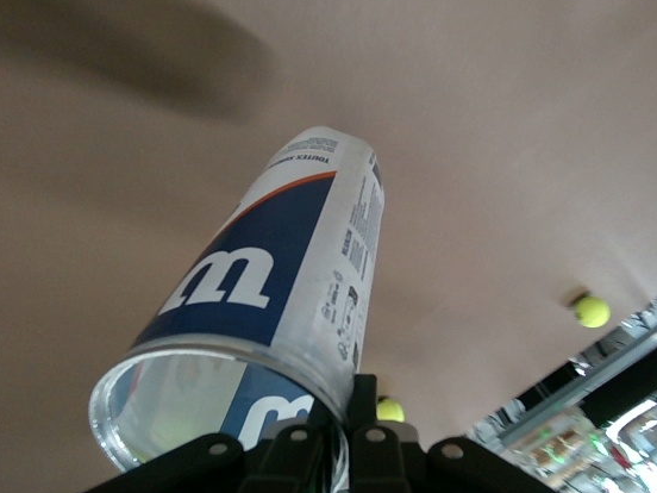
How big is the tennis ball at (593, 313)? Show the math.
True size ≈ 7.1 cm
Edge pixels: (584, 296), (600, 326)
Size in the image = √((600 − 584)² + (326 − 296)²) = 34 px
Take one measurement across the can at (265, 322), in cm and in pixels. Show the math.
True size ≈ 6.6 cm
Edge pixels: (193, 267), (351, 389)
Size in the image = √((351 − 193)² + (389 − 267)²) = 200 px
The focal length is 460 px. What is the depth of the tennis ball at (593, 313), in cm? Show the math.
Depth = focal length × true size / size in the image = 460 × 7.1 / 34 = 96.1 cm
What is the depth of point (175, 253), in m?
0.43
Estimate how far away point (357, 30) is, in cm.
35.4
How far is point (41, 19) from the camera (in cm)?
26.8
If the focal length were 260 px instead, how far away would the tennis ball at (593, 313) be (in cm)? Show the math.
Depth = focal length × true size / size in the image = 260 × 7.1 / 34 = 54.3 cm
